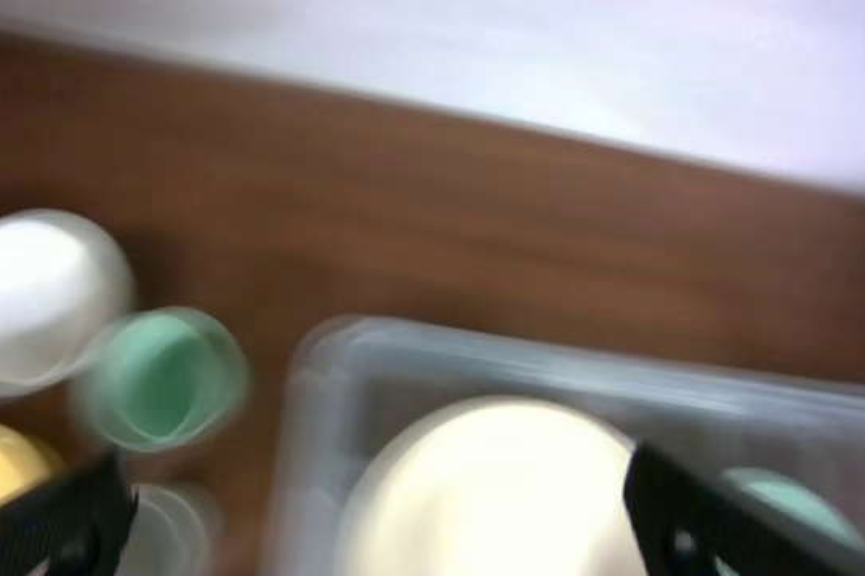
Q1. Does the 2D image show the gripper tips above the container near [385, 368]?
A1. No.

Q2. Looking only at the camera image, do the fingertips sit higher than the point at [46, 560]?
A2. Yes.

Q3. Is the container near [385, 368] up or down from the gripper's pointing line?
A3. Down.

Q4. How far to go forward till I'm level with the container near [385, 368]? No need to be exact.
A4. Approx. 10 inches.

